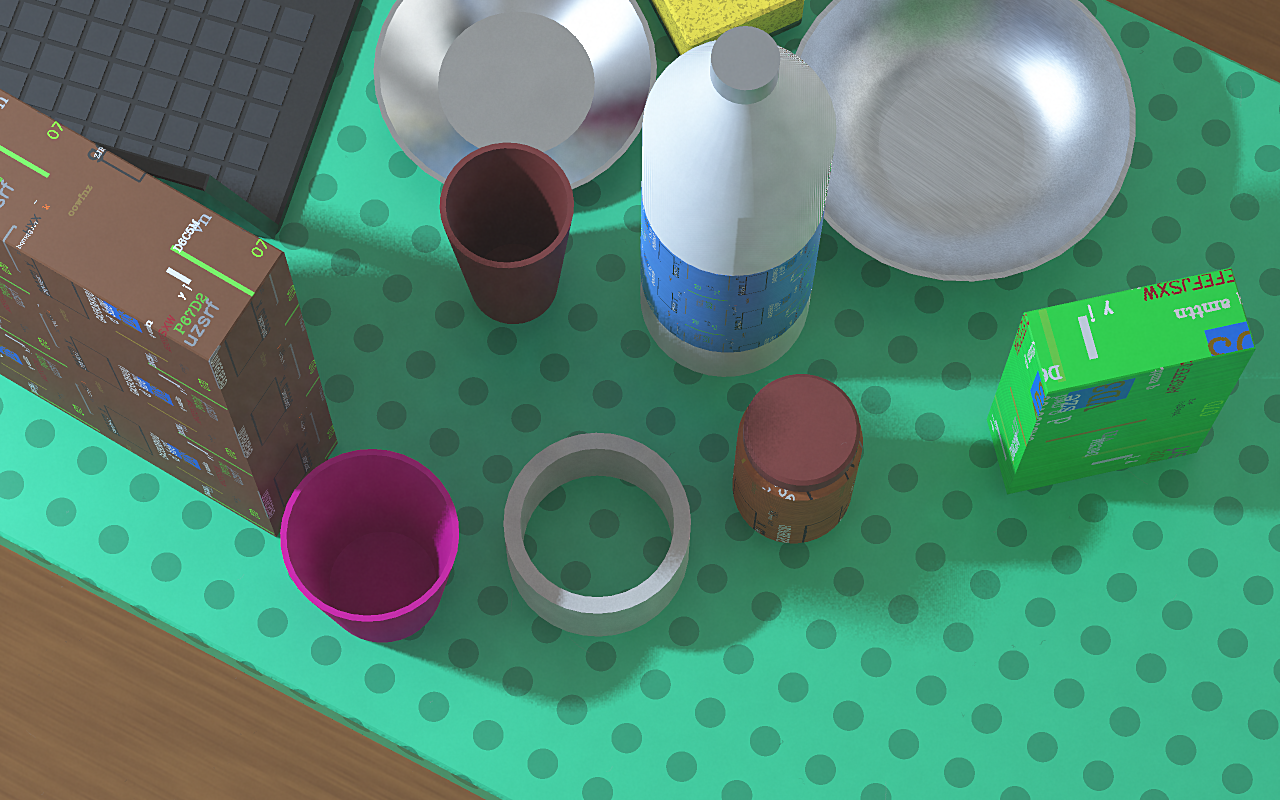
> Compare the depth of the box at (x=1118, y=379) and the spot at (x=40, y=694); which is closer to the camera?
box at (x=1118, y=379)
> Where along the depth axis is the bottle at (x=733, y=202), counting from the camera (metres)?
1.50
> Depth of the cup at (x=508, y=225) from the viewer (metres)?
1.73
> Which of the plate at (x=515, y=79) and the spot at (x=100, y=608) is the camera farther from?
spot at (x=100, y=608)
